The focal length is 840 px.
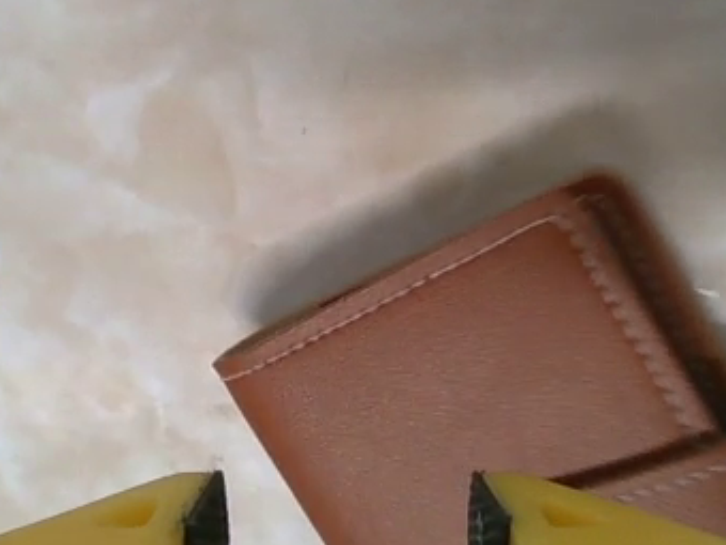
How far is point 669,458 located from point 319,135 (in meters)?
0.074

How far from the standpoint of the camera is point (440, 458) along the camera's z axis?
0.139 m

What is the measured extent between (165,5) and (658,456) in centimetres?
10.9

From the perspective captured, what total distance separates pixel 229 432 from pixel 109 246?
0.148 feet

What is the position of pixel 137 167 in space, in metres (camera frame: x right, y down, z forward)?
(-0.043, -0.020, 0.159)

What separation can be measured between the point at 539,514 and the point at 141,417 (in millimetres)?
122

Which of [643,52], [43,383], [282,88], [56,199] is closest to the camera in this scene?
[643,52]

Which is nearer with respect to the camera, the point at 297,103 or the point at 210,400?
the point at 297,103

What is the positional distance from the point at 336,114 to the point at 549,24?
0.126 feet

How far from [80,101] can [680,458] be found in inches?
4.78

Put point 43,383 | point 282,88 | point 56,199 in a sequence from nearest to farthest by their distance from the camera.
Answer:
point 282,88, point 56,199, point 43,383

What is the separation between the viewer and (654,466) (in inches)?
4.89

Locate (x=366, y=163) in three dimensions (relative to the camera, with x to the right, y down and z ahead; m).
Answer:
(0.000, -0.019, 0.142)

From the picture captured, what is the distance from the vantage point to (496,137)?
132 mm

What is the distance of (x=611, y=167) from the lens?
0.127 meters

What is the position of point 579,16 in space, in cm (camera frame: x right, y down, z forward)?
(3.2, -3.8, 12.1)

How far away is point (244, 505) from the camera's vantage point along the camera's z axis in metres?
0.182

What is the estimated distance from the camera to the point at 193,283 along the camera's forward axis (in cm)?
16.5

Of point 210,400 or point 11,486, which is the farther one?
point 11,486

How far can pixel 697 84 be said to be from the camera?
4.67 inches

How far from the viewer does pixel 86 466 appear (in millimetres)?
196

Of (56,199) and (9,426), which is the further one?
(9,426)

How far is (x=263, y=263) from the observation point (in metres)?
0.157
